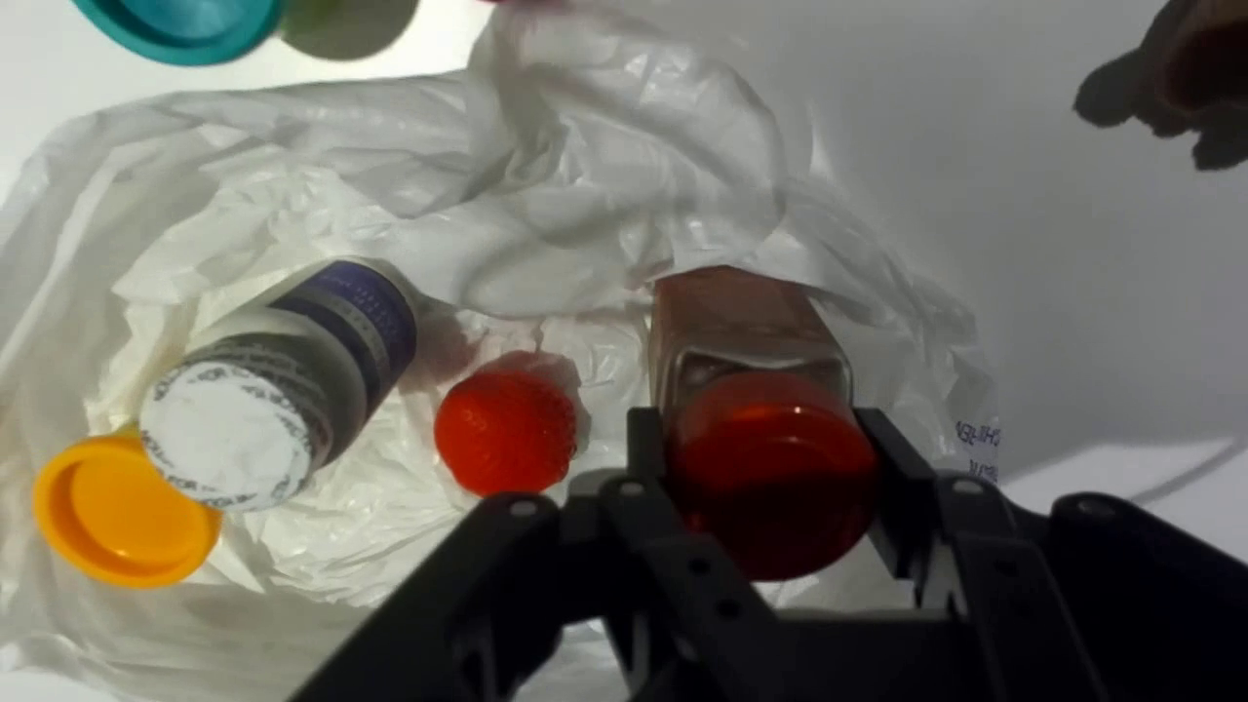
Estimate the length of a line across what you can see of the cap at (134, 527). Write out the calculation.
Real size: about 5.0 cm
Edge pixels: (60, 454), (184, 577)
Size in the image = sqrt((184 - 60)^2 + (577 - 454)^2) = 175 px
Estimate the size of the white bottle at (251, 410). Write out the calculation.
Real size: about 8.9 cm
Edge pixels: (170, 482), (401, 278)
Size in the image = sqrt((401 - 170)^2 + (482 - 278)^2) = 308 px
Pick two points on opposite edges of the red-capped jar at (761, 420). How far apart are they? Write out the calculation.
Real size: about 3.9 cm
Edge pixels: (667, 437), (849, 406)
Size in the image = sqrt((849 - 667)^2 + (437 - 406)^2) = 185 px
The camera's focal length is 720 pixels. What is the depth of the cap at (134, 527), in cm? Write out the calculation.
Depth = focal length * real size / size in the image = 720 * 5.0 / 175 = 20.6 cm
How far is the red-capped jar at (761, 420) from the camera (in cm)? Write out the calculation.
Depth = focal length * real size / size in the image = 720 * 3.9 / 185 = 15.2 cm
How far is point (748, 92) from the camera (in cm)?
21.1
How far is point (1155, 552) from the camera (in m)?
0.106
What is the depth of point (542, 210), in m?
0.218
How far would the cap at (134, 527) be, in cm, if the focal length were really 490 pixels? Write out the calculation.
Depth = focal length * real size / size in the image = 490 * 5.0 / 175 = 14.0 cm
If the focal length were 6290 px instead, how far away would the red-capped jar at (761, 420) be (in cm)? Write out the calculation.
Depth = focal length * real size / size in the image = 6290 * 3.9 / 185 = 132.6 cm
